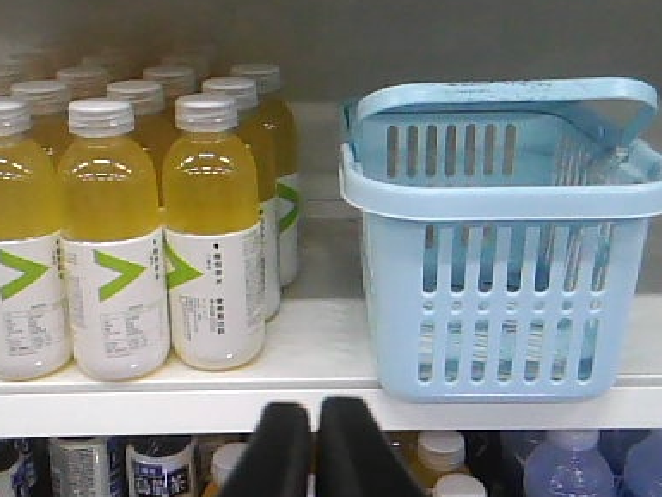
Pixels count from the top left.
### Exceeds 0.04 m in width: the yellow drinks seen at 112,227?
Yes.

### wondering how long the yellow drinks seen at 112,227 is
About 0.186 m.

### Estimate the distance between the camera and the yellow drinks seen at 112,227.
About 0.534 m.

